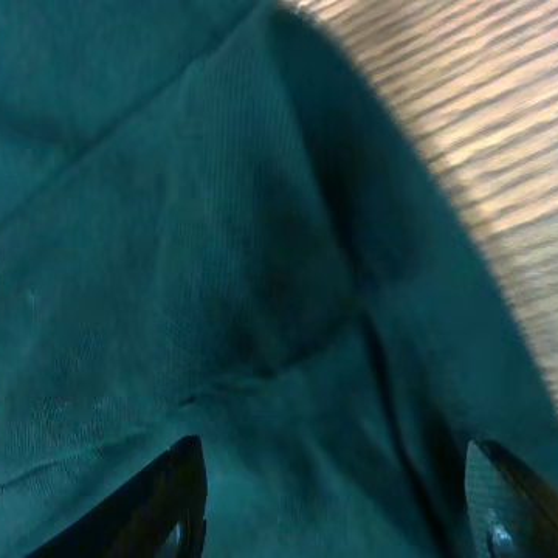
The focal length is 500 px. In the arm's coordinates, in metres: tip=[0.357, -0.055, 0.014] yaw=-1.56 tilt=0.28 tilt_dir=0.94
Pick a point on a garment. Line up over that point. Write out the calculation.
Garment: pixel (171, 262)
Going straight down, the gripper lands at: (371, 399)
Gap right in the picture ≈ -0.050 m
Gap up in the picture ≈ 0.031 m
Picture right, in the arm's axes = (cos(yaw), sin(yaw)) = (cos(-1.56), sin(-1.56)) = (0.011, -1.000)
Picture up, in the arm's axes = (-sin(yaw), cos(yaw)) = (1.000, 0.011)
Move = gap right × picture right + gap up × picture up = -0.050 × (0.011, -1.000) + 0.031 × (1.000, 0.011) = (0.030, 0.050) m
Target = tip + move = (0.357, -0.055) + (0.030, 0.050) = (0.387, -0.005) m
Length of the move = √(0.030² + 0.050²) = 0.058 m
Lined up before moving (within 0.02 m)? 0.058 ≥ 0.02, so no
